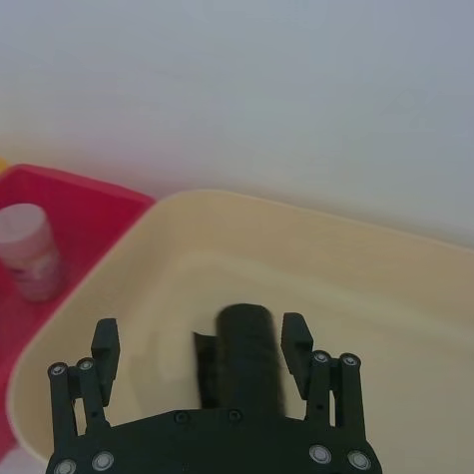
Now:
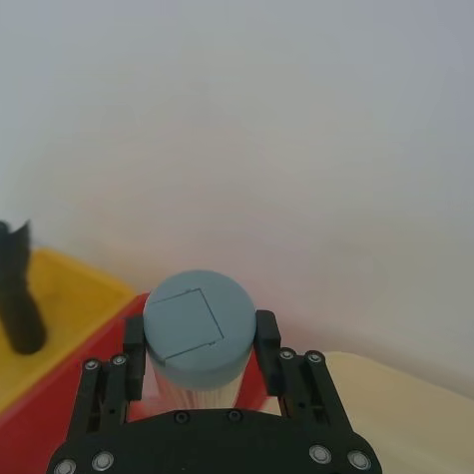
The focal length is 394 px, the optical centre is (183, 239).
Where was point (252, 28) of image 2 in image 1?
out of view
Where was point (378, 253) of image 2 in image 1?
[144, 91]
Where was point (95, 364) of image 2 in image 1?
on the gripper
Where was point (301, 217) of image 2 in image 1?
[78, 73]
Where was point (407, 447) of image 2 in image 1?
[195, 260]
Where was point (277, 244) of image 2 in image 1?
[72, 111]
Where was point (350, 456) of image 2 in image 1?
on the gripper
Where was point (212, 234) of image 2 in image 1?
[17, 119]
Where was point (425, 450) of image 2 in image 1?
[209, 258]
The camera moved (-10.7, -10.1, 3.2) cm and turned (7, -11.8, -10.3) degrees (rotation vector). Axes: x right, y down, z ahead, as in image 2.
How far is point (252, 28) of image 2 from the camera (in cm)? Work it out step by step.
Same point in image 1: out of view, so can't triangulate
Estimated depth ≈ 31.7 cm
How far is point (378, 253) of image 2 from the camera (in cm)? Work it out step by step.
Same point in image 1: (144, 91)
Lens distortion: small
With the camera's turn undone = (144, 91) rotated by (-7, 11.8, 10.3) degrees = (247, 146)
Disparity in x = 247 - 378 = -131 px
Pixels from centre = 247 - 183 = 64 px
Depth = (focal length · move right - pixels from centre · move ahead) / disparity = (394 · (-10.7) - 64 · 3.2) / (-131) = (-4215.8 - 204.8) / (-131) = -4420.6 / (-131) = 33.7 cm
